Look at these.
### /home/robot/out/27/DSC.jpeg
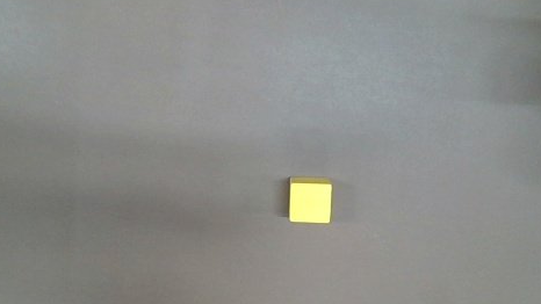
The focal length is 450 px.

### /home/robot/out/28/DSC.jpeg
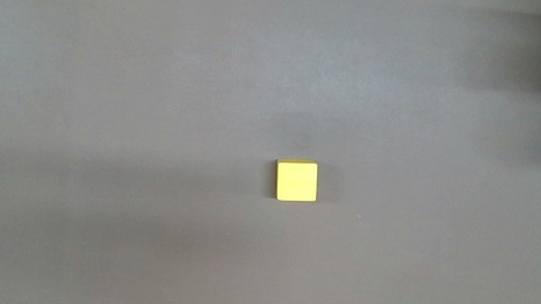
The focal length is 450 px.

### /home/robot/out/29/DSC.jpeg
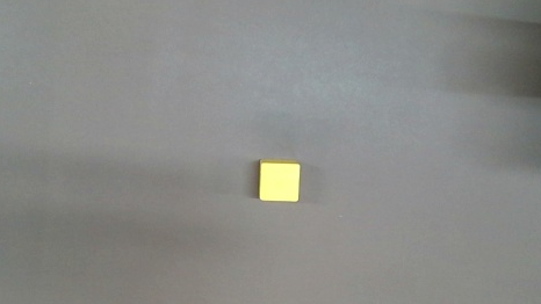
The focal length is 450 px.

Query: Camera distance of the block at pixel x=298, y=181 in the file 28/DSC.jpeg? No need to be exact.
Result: I'd estimate 58 cm.
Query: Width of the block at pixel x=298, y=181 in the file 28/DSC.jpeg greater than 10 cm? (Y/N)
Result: N.
